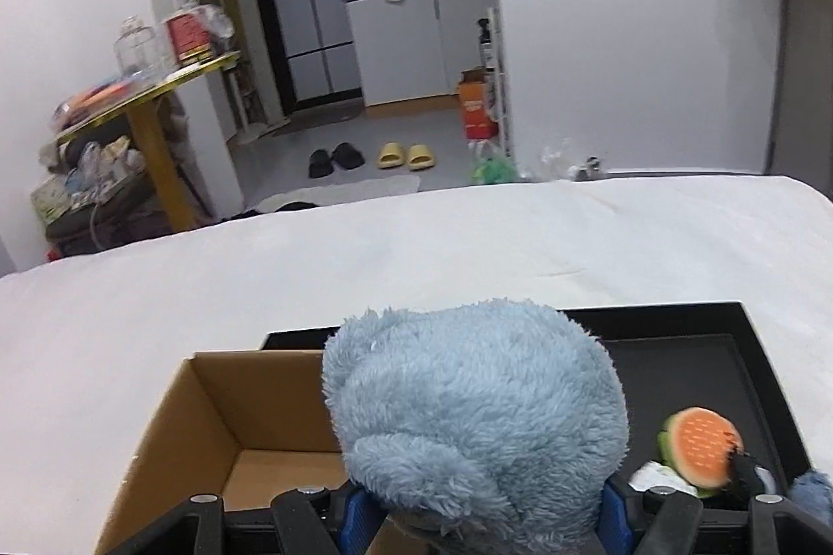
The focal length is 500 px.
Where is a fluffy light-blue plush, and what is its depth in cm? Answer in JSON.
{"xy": [480, 420], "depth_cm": 9.9}
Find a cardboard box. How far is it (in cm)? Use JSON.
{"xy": [241, 426], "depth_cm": 31.2}
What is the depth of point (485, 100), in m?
1.921
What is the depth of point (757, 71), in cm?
125.4
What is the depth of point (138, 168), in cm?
118.5
